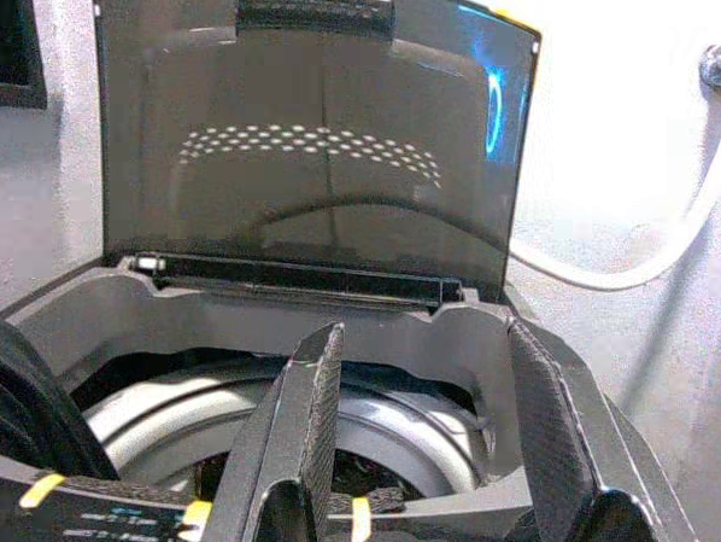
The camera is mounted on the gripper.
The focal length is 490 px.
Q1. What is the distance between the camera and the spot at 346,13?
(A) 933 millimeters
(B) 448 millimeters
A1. (B)

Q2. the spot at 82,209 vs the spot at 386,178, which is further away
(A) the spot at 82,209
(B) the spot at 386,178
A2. (A)

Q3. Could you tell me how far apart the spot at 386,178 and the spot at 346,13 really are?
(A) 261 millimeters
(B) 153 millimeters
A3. (B)

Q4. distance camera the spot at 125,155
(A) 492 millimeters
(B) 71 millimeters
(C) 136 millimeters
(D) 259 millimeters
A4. (A)

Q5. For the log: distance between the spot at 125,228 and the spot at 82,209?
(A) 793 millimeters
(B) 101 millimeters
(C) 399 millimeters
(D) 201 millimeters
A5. (D)

